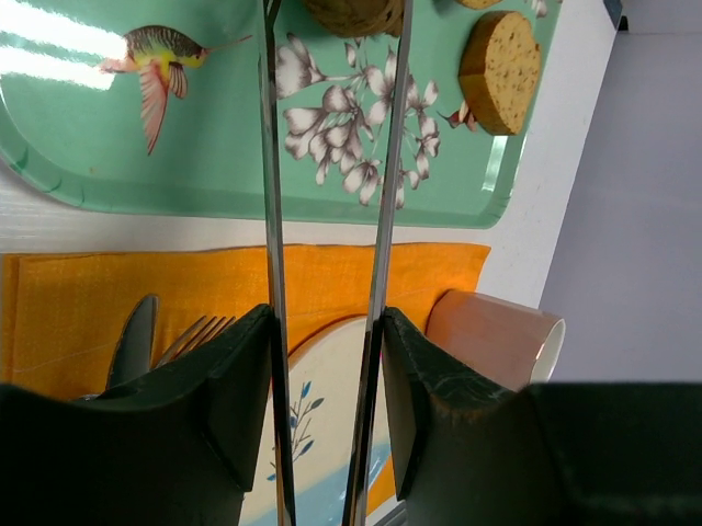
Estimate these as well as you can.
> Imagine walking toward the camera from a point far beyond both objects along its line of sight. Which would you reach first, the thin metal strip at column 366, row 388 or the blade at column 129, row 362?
The blade.
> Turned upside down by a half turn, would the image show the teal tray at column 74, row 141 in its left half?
No.
